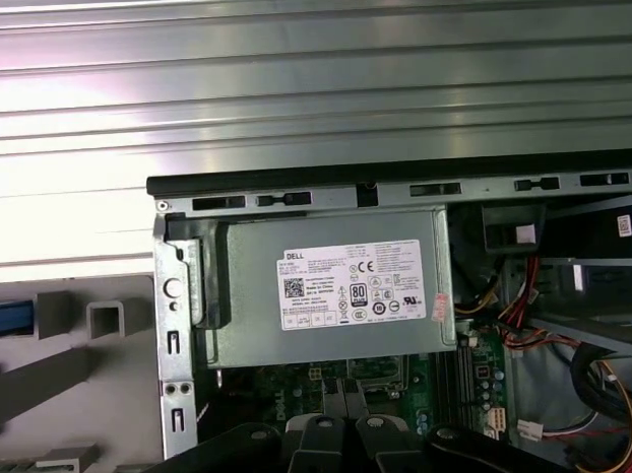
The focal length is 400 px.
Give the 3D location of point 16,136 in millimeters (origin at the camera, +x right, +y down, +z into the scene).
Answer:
(-281, -94, 376)

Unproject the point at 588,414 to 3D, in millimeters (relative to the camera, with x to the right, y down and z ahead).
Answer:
(246, 161, 355)

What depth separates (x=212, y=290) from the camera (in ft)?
0.666

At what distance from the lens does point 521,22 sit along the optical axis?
0.394 meters

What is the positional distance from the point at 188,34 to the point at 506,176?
326 millimetres

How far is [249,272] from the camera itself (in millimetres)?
213

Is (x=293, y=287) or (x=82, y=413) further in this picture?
(x=82, y=413)

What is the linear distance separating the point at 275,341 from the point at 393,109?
0.266 meters

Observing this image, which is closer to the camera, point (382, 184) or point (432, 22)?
point (382, 184)

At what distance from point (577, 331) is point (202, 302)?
0.246 m

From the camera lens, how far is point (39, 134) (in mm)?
376

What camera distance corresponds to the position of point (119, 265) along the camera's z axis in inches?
14.60

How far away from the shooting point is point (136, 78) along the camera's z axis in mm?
381

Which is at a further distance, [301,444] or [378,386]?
[378,386]

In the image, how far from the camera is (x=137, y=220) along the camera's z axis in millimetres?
374

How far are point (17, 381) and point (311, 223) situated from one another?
233 mm

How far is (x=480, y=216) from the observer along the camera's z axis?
223 mm

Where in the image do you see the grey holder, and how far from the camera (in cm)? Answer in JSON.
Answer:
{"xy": [106, 323], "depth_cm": 34.0}
